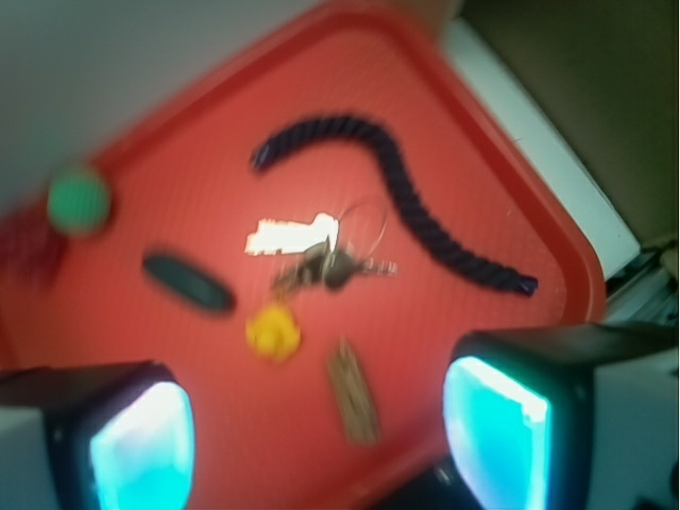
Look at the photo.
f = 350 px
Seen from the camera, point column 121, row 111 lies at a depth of 24.6 centimeters.
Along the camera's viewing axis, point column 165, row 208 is 25.9 centimeters out.
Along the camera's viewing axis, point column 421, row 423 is 22.2 centimeters out.
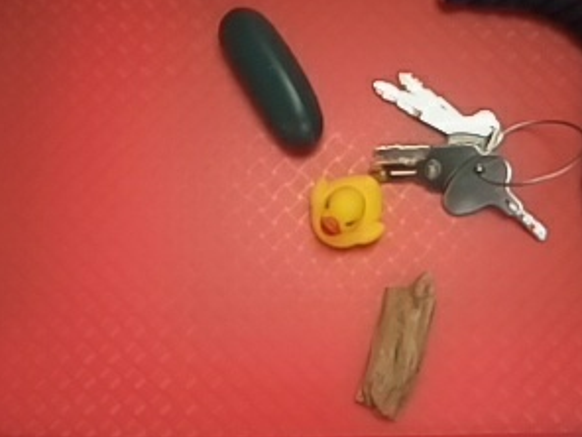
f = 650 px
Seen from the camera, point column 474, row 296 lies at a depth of 29.0 centimeters.
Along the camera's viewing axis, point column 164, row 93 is 31.8 centimeters out.
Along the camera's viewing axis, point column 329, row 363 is 28.6 centimeters out.
